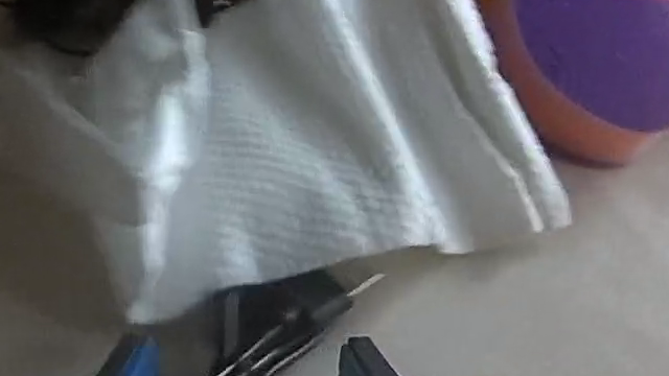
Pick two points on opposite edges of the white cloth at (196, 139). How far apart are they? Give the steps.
Real size ≈ 13.6 cm
Endpoints: (26, 177), (498, 74)
Apparent size = √((498 − 26)² + (177 − 74)²) = 483 px
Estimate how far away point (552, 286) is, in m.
0.203
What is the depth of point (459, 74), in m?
0.219
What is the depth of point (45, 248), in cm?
19.2
